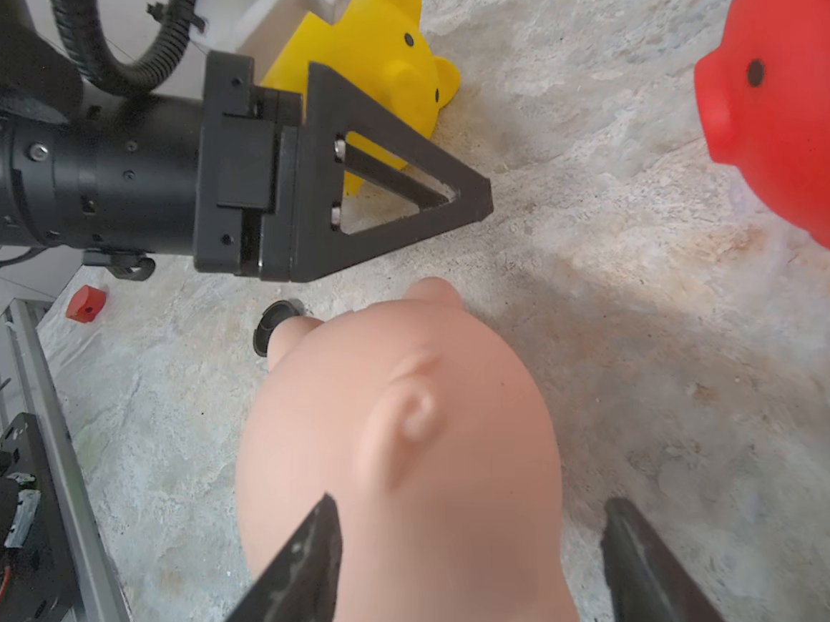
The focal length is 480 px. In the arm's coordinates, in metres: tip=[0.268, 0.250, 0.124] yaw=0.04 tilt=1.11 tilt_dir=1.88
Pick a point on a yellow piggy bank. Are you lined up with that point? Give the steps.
Yellow piggy bank: pixel (375, 48)
Where the gripper would land if lowered vertically: (618, 551)
Gap right in the picture ~ -0.078 m
Gap up in the picture ~ 0.221 m
Picture right, in the arm's axes = (cos(yaw), sin(yaw)) = (cos(0.04), sin(0.04)) = (0.999, 0.040)
Picture up, in the arm's axes = (-sin(yaw), cos(yaw)) = (-0.040, 0.999)
Move = gap right * picture right + gap up * picture up = -0.078 * (0.999, 0.040) + 0.221 * (-0.040, 0.999) = (-0.087, 0.218) m
Target = tip + move = (0.268, 0.250) + (-0.087, 0.218) = (0.181, 0.468) m
Distance to move = sqrt((-0.087)**2 + 0.218**2) = 0.235 m
Lined up (within 0.02 m)? 0.235 >= 0.02, so no
